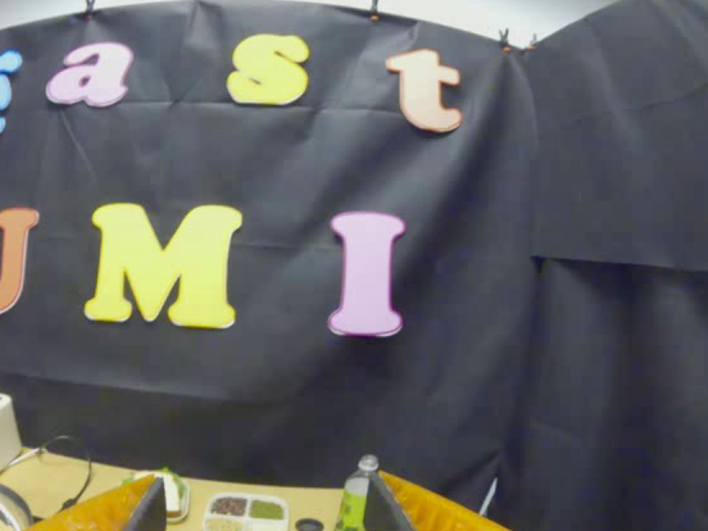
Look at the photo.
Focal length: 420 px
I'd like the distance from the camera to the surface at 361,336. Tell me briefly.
In this image, the depth of the surface at 361,336 is roughly 93.7 cm.
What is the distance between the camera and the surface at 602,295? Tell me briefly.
The surface at 602,295 sits 80.1 cm from the camera.
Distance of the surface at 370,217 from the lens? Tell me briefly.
From the viewpoint of this photo, the surface at 370,217 is 95.2 cm away.
